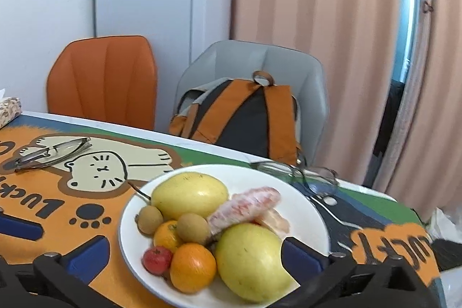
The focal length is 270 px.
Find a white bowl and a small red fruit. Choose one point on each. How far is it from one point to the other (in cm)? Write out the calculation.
White bowl: at (136, 260), depth: about 22.0 cm
Small red fruit: at (157, 259), depth: about 21.4 cm
Gap in the image plane: about 1.9 cm
Depth gap = 22.0 - 21.4 = 0.6 cm
Straight-line distance = sqrt(gap in the image plane^2 + depth gap^2) = sqrt(1.9^2 + 0.6^2) = 2.0 cm
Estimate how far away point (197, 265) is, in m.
0.203
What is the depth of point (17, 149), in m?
0.451
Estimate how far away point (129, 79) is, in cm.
100.1
